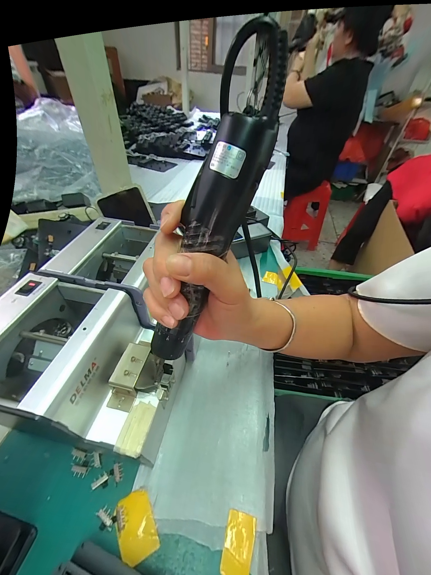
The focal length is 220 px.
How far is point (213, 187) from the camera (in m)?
0.154
